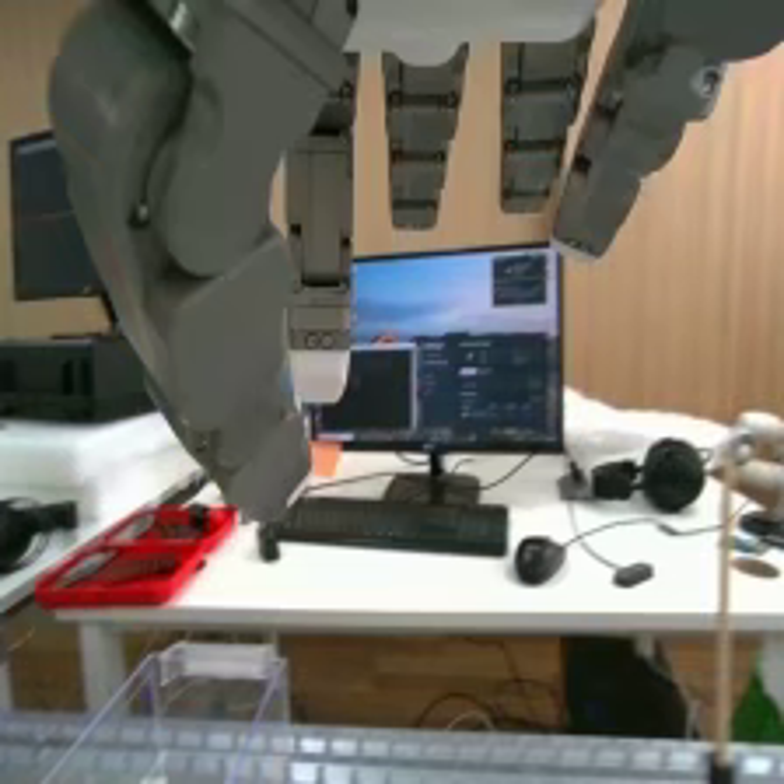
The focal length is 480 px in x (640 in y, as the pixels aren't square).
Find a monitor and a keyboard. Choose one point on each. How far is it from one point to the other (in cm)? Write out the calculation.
Monitor: pixel (453, 348), depth ≈ 100.9 cm
Keyboard: pixel (313, 519), depth ≈ 91.1 cm
Difference across the image ≈ 37.4 cm
Depth difference = 100.9 − 91.1 = 9.8 cm
Distance = √(difference across the image² + depth difference²) = √(37.4² + 9.8²) = 38.7 cm
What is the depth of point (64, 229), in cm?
121.0
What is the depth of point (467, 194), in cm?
269.9
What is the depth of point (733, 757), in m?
0.34
